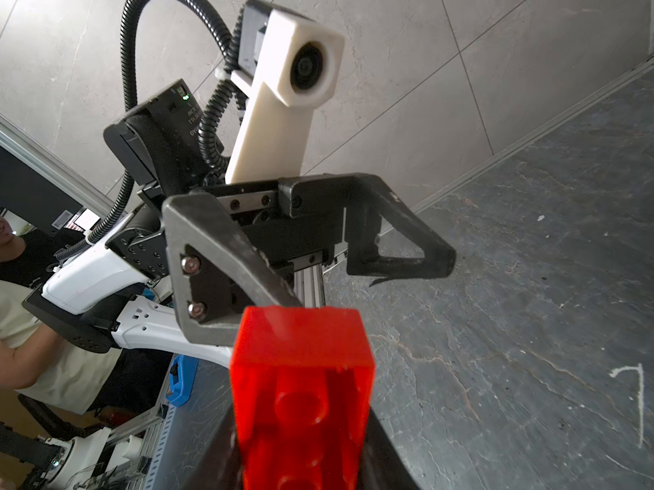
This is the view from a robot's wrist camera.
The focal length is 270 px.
Please report the distance between the lens and point column 472, row 352.
The camera is 37.1 cm from point column 472, row 352.
Please report the distance between the lens and point column 535, row 149.
The camera is 50.9 cm from point column 535, row 149.
Please report the distance between the lens and point column 442, row 414.
The camera is 34.9 cm from point column 442, row 414.
Please report the distance between the lens and point column 257, row 219.
The camera is 16.1 cm from point column 257, row 219.
Please report the distance between the lens and point column 477, row 288.
The camera is 41.8 cm from point column 477, row 288.
